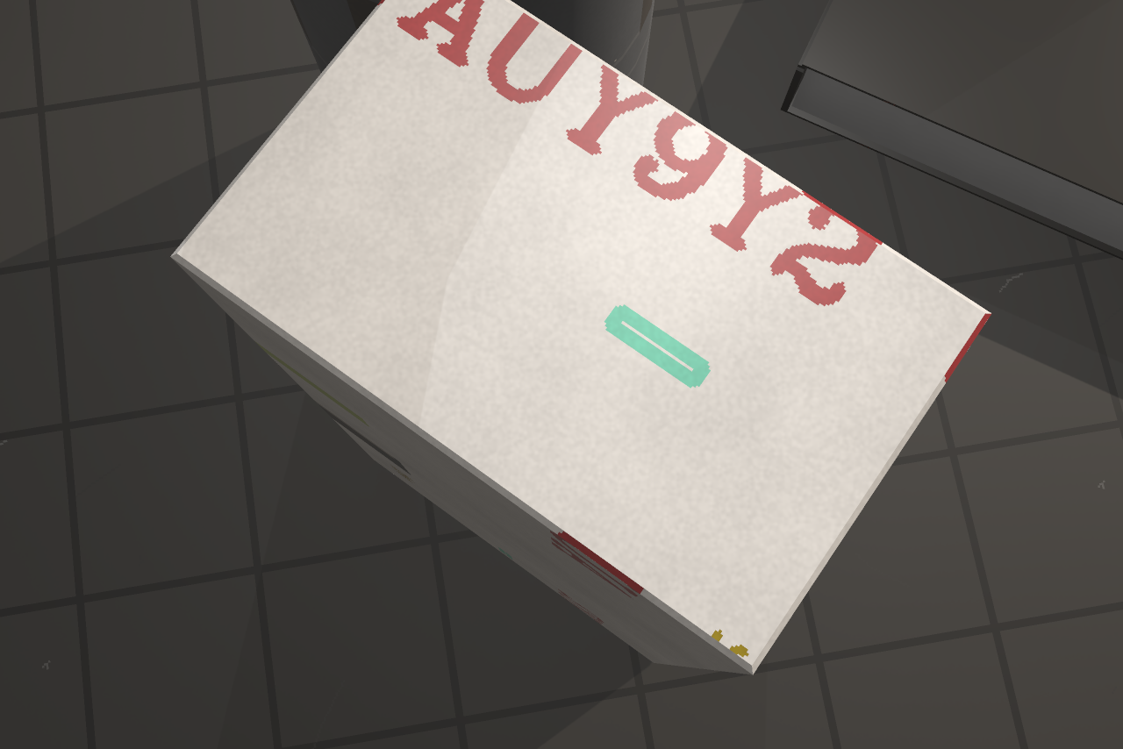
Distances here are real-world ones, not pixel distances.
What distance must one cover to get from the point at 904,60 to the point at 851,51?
14 mm

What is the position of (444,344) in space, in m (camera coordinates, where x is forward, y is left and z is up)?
(0.157, 0.015, 0.004)

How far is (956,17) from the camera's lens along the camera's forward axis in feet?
1.074

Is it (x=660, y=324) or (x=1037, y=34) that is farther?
(x=1037, y=34)

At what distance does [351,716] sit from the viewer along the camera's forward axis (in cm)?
31.6

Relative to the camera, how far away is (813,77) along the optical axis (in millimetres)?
332

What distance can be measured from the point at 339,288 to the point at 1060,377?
0.242 m

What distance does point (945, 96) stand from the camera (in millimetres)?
322

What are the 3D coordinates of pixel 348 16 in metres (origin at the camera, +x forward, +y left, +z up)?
(0.209, 0.036, 0.061)

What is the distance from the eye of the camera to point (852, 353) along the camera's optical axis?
15.7 centimetres

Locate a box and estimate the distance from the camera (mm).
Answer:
(581, 322), 158 mm

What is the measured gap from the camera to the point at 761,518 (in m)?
0.152

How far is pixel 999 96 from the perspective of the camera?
0.322 m

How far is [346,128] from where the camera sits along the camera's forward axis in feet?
0.538

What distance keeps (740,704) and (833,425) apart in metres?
0.180

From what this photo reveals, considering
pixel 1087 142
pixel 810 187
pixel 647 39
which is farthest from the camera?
pixel 810 187

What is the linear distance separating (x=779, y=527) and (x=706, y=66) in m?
0.232

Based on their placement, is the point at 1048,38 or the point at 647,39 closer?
the point at 647,39
